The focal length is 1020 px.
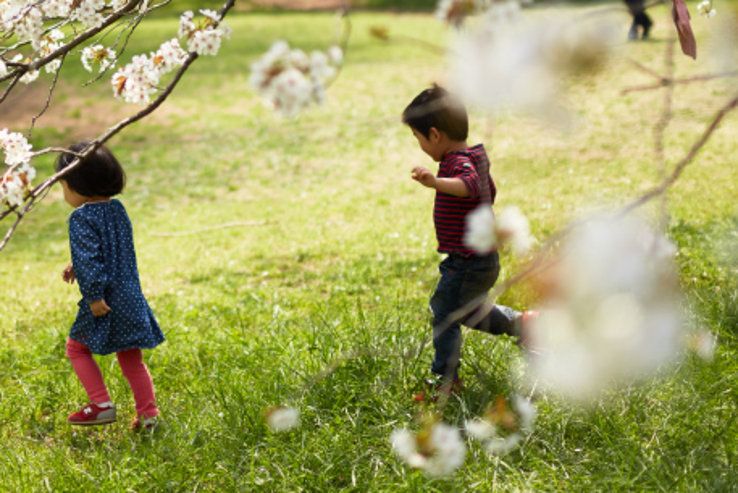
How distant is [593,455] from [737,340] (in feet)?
4.39

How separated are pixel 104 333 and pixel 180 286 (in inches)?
92.2

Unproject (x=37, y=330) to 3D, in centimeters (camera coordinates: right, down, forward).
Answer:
(-176, 46, 533)

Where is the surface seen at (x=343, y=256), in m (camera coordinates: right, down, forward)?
(-0.18, 0.06, 6.71)

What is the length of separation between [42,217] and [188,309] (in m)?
3.80

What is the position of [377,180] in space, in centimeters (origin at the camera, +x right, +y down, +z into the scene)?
(6, -61, 944)

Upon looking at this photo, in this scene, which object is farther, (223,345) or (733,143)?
(733,143)

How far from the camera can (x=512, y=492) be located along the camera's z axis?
337 centimetres

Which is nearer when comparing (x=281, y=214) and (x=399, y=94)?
(x=281, y=214)

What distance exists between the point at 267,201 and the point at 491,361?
4775mm

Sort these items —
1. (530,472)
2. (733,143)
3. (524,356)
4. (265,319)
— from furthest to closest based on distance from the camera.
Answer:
(733,143) → (265,319) → (524,356) → (530,472)

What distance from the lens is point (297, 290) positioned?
5.96 m

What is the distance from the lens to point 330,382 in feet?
13.6

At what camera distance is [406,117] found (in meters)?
3.93

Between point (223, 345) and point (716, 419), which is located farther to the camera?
point (223, 345)

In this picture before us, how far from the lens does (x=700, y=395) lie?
4050 millimetres

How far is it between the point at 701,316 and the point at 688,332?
0.41m

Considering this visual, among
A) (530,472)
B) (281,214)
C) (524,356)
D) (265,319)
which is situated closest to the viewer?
(530,472)

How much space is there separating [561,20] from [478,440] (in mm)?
1938

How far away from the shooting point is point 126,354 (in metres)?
3.99

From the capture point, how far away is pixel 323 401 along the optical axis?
4.04 metres

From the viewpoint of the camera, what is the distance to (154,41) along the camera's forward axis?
17865mm

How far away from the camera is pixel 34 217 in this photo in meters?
8.82
